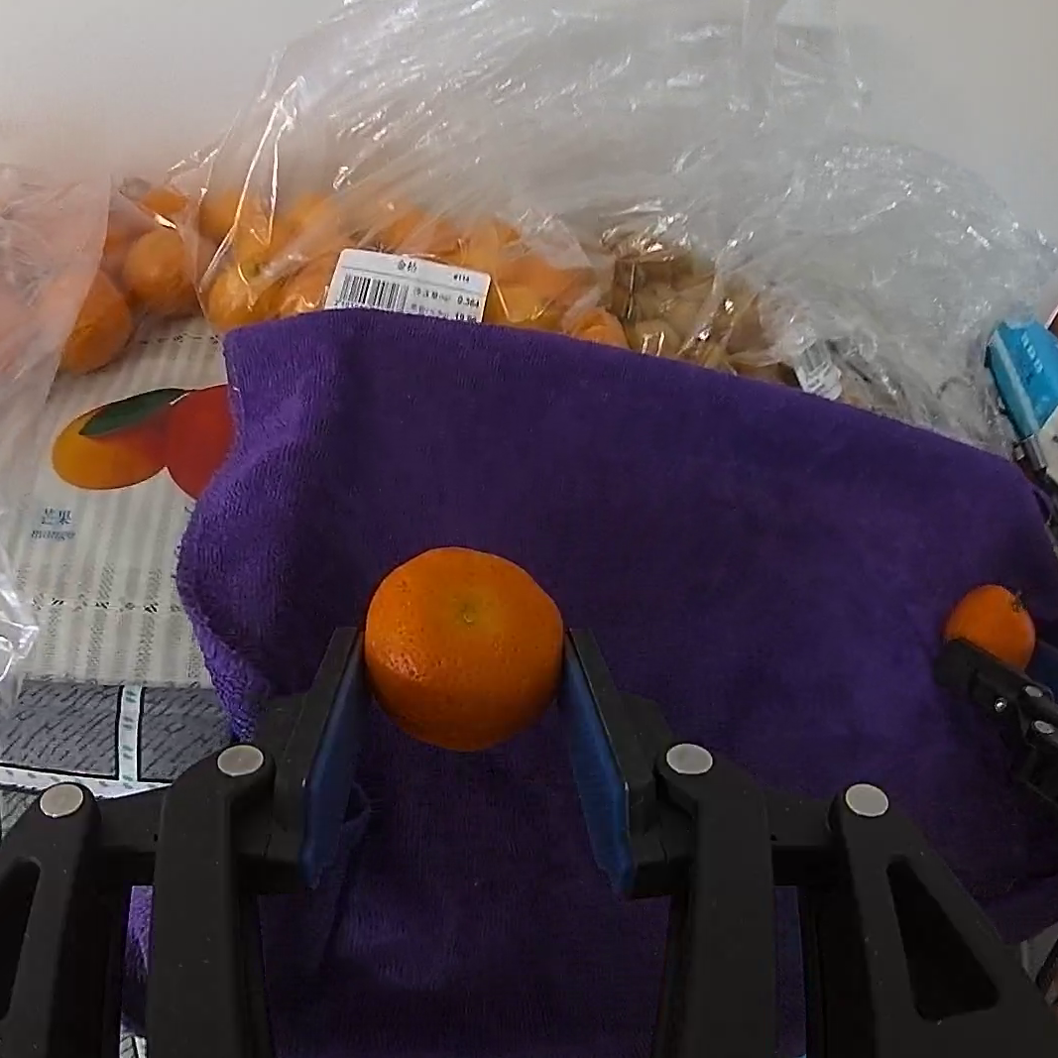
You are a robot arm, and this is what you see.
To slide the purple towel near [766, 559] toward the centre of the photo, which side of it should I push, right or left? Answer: Right
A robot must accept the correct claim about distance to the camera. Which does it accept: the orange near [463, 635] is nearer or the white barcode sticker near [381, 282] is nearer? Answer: The orange is nearer
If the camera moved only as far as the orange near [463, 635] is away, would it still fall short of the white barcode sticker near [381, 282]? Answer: Yes
